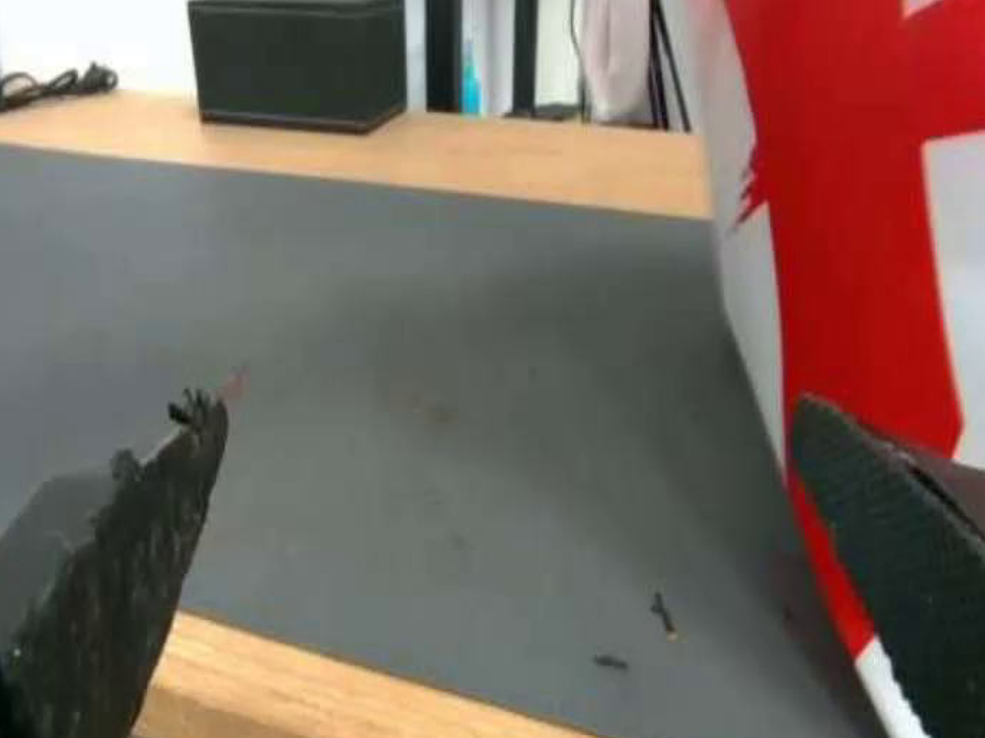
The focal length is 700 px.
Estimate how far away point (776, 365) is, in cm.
23.1
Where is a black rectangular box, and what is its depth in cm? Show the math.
Location: (283, 58)
Opposite edges: (195, 61), (404, 61)
Size in pixels = 404 − 195 = 209 px
True size ≈ 22.4 cm
Depth = focal length × true size ÷ size in pixels = 700 × 22.4 ÷ 209 = 75.0 cm
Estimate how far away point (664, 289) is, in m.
0.432
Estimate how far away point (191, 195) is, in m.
0.570
